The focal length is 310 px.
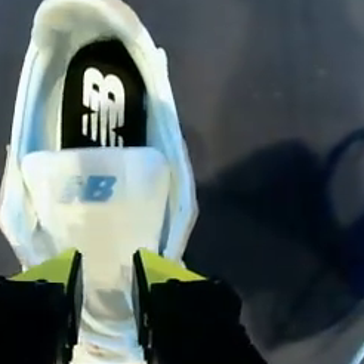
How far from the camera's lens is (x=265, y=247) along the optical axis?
0.255 meters

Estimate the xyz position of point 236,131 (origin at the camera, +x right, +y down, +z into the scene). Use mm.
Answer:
(44, -39, 247)

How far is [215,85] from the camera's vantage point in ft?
0.800

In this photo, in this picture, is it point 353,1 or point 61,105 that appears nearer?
point 61,105

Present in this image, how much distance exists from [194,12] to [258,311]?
0.865 feet

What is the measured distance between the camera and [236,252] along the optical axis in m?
0.253

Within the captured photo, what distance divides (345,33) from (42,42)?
0.898 feet

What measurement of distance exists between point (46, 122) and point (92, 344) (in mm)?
138

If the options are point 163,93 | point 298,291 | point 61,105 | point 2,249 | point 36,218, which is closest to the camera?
point 36,218

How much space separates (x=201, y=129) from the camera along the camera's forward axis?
245 millimetres

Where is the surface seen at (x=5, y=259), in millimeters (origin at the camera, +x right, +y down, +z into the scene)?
(-148, 74, 236)

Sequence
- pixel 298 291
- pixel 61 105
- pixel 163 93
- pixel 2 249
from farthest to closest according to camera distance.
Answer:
pixel 298 291
pixel 2 249
pixel 61 105
pixel 163 93

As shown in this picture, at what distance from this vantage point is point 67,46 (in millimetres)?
157

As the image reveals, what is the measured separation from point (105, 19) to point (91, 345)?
17.9cm

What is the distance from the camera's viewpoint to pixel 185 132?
0.243 metres

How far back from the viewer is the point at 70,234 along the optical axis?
0.136 m

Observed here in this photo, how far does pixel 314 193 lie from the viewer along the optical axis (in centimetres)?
25.7

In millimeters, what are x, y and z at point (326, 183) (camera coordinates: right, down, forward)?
(129, 5, 258)

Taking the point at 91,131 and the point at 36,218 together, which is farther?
the point at 91,131

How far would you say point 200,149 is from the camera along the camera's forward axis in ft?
0.805

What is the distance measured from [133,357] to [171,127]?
0.451 feet

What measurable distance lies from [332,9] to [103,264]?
0.976 feet
